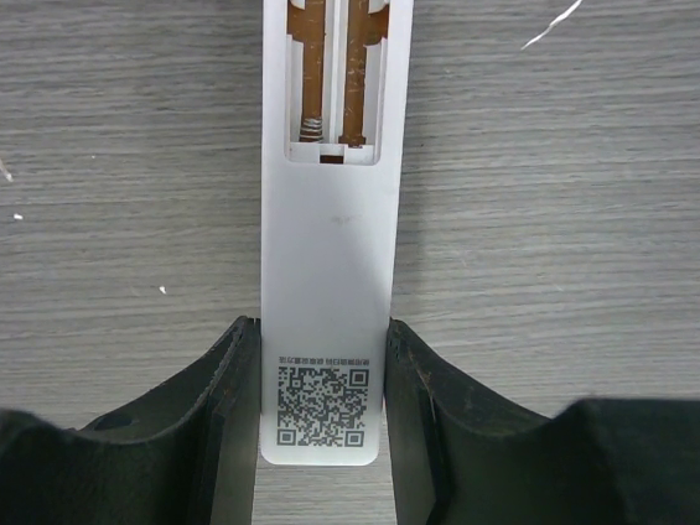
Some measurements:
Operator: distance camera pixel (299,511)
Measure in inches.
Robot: About 8.6 in from the camera.
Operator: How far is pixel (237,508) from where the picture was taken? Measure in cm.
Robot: About 9.4 cm from the camera.
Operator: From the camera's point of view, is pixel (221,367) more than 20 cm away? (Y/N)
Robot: N
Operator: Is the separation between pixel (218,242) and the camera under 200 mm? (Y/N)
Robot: Y
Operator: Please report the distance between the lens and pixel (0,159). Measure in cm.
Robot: The camera is 16.0 cm from pixel (0,159).
